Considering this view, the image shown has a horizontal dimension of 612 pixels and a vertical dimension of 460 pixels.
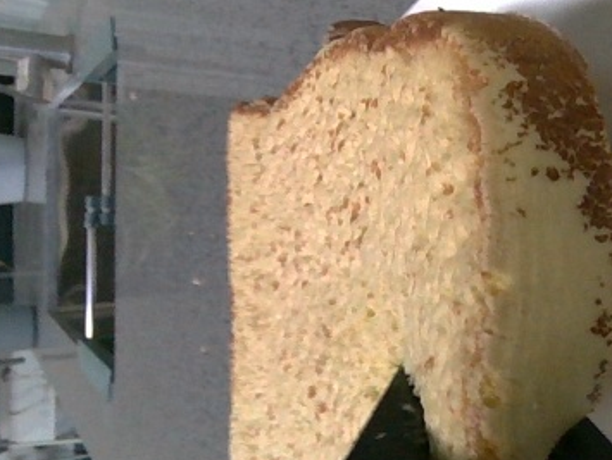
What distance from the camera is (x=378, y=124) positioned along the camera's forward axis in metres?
0.107

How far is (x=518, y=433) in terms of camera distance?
71 mm

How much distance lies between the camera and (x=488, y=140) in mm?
75

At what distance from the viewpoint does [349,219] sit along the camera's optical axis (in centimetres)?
12.3

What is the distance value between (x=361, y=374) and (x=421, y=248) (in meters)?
0.039

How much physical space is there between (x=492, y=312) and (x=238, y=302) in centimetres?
11.9

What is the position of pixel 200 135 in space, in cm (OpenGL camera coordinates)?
(-6.8, 6.3, -46.3)

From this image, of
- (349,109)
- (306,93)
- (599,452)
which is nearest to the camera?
(599,452)

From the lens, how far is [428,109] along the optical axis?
0.287 ft

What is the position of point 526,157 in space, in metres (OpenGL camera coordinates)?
(0.025, 0.008, -0.074)

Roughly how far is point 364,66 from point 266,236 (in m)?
0.063

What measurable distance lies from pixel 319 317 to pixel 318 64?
51 mm

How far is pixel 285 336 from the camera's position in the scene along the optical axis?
6.09 inches

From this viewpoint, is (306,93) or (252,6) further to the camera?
(252,6)

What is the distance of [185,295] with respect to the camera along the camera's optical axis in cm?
49.6

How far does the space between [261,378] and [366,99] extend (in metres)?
0.083

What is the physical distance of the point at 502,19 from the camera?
8.5 centimetres

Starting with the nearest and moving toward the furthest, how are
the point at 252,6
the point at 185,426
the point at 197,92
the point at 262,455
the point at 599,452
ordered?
the point at 599,452
the point at 262,455
the point at 252,6
the point at 197,92
the point at 185,426

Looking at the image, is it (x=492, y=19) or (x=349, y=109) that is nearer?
(x=492, y=19)

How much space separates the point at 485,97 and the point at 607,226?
20 millimetres

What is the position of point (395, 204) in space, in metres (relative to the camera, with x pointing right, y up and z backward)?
(0.013, 0.004, -0.100)

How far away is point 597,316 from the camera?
0.072 m

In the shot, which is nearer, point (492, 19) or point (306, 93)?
point (492, 19)
